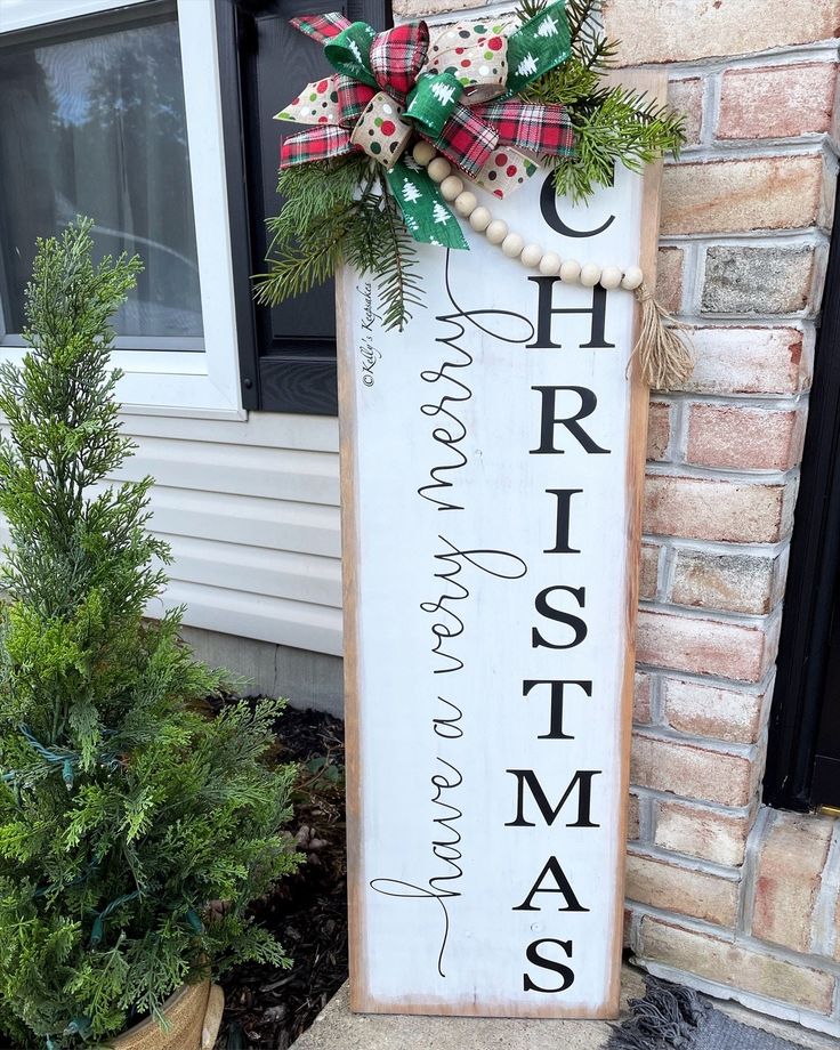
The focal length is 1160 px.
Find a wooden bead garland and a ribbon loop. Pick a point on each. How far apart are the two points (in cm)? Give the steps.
Wooden bead garland: at (654, 317), depth: about 107.4 cm
Ribbon loop: at (473, 58), depth: about 100.1 cm
Difference in the image plane: about 27.1 cm
Depth difference = 107.4 - 100.1 = 7.3 cm
Total distance = sqrt(difference in the image plane^2 + depth difference^2) = sqrt(27.1^2 + 7.3^2) = 28.1 cm
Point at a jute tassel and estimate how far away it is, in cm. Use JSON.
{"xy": [661, 345], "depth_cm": 107.3}
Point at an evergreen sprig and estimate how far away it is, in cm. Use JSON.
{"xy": [338, 235], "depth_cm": 110.4}
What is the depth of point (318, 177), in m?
1.085
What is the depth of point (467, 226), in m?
1.092
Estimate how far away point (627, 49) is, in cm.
109.0
